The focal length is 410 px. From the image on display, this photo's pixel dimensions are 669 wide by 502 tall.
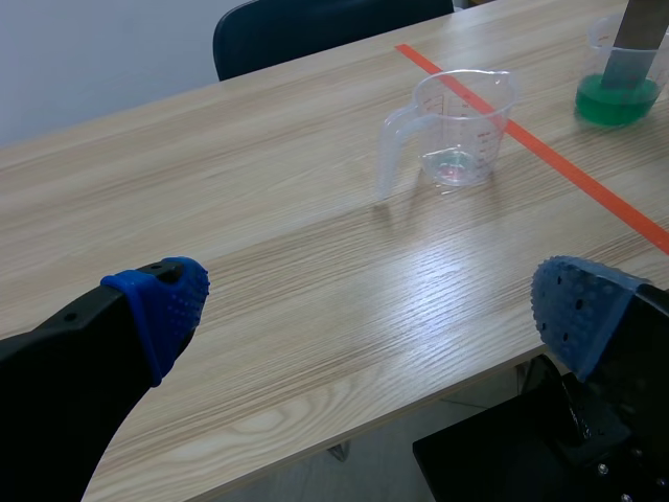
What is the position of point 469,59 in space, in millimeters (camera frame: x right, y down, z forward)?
(193, -294, 598)

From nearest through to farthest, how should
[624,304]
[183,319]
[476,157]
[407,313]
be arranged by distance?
1. [624,304]
2. [183,319]
3. [407,313]
4. [476,157]

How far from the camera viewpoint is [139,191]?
0.49 m

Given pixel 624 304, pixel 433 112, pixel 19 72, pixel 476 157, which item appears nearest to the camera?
pixel 624 304

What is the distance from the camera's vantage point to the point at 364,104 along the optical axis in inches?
21.70

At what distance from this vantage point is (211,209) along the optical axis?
0.45 metres

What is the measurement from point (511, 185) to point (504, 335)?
0.17 metres

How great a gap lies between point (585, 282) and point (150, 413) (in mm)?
305

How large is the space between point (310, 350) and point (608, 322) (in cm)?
25.3

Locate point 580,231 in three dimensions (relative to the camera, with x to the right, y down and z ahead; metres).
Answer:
(0.213, -0.024, 0.357)

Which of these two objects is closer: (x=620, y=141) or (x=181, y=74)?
(x=620, y=141)

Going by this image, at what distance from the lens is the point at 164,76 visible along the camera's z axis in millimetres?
851

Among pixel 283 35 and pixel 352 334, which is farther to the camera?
pixel 283 35

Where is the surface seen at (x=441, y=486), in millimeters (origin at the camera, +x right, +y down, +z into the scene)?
(113, 249, 445)

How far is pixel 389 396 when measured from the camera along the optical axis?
0.28 meters

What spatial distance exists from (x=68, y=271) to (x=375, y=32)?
62.3 centimetres

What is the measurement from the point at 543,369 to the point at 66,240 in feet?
1.88

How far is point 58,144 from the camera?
1.943ft

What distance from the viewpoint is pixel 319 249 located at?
386 mm

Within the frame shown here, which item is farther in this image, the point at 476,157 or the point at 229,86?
the point at 229,86

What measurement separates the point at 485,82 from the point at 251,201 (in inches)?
10.42

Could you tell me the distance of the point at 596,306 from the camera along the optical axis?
0.08 metres

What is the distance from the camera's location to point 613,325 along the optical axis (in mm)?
80
